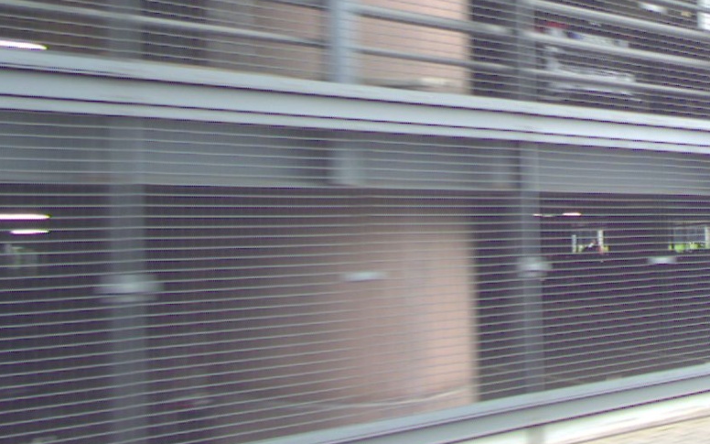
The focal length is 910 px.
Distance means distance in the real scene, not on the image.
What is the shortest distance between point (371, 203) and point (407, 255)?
0.42m

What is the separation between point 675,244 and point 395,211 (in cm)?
214

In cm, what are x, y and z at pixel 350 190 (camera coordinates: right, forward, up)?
(-1, 600, 19)

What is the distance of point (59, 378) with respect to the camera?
414 inches

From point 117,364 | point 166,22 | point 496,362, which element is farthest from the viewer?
point 496,362

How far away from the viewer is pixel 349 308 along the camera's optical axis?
6.02m

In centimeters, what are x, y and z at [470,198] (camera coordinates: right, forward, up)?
(89, 687, 17)

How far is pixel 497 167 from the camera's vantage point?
5.91m

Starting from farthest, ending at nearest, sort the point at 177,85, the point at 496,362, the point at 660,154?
the point at 496,362, the point at 660,154, the point at 177,85

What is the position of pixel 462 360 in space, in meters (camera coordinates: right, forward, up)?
(1.51, 12.53, -1.84)

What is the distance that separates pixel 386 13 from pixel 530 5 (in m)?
0.99

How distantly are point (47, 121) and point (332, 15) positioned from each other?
1.56 meters

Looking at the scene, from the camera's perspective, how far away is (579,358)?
12.2m

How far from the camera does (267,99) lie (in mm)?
4819

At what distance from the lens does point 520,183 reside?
5.78m

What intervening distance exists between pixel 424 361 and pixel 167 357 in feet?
16.4

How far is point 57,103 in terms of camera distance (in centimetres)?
431

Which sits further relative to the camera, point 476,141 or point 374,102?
point 476,141

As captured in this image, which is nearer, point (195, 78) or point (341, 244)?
point (195, 78)

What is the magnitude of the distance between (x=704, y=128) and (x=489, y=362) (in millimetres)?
6301

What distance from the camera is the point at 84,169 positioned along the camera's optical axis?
15.3ft

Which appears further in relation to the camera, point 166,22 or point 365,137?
point 365,137

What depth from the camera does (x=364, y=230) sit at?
6090 millimetres
